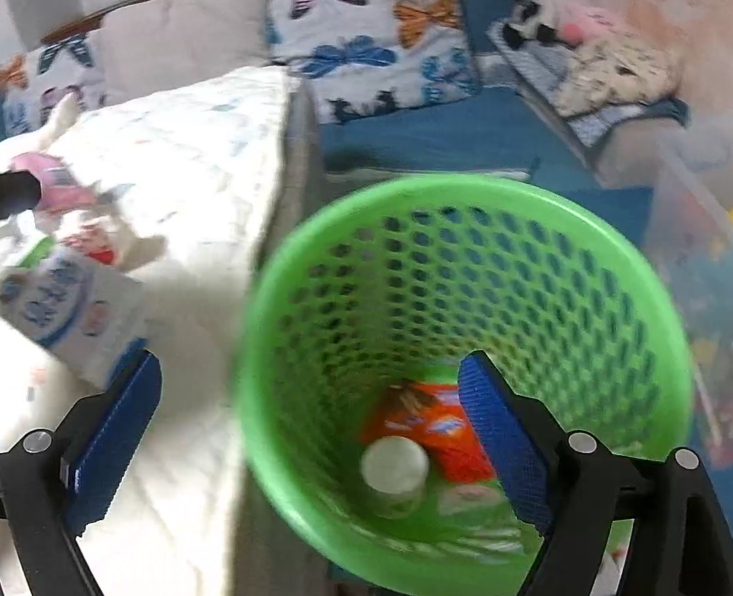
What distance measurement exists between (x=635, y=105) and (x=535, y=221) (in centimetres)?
62.1

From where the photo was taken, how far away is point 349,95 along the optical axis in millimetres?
1033

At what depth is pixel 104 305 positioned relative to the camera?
19.2cm

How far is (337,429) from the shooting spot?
0.38 m

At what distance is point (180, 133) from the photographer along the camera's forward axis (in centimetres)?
41.8

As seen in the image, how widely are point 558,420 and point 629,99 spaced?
664 millimetres

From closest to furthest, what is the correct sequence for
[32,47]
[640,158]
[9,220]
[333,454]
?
[9,220] → [333,454] → [640,158] → [32,47]

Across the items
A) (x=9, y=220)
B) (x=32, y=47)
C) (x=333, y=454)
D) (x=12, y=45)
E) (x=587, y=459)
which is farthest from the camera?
(x=32, y=47)

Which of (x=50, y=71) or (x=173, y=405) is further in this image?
(x=50, y=71)

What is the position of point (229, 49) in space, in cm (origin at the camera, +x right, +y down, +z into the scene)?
(-36.7, -68.5, 96.5)

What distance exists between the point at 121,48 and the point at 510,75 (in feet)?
4.02

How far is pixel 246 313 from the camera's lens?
23.7 cm

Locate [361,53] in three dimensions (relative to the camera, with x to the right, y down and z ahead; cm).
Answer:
(0.2, -64.6, 98.1)

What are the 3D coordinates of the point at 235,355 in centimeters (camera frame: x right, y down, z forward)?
(-7.0, 3.2, 21.6)

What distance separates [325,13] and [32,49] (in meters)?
1.32

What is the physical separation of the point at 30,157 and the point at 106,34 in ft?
3.54

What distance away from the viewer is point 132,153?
15.82 inches

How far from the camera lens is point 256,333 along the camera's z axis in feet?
0.72

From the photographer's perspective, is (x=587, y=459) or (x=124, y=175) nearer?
(x=587, y=459)

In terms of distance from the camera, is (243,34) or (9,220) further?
(243,34)

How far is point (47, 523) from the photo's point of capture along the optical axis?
0.05 meters

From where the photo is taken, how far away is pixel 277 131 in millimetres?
386

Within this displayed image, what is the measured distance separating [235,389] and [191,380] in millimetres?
29
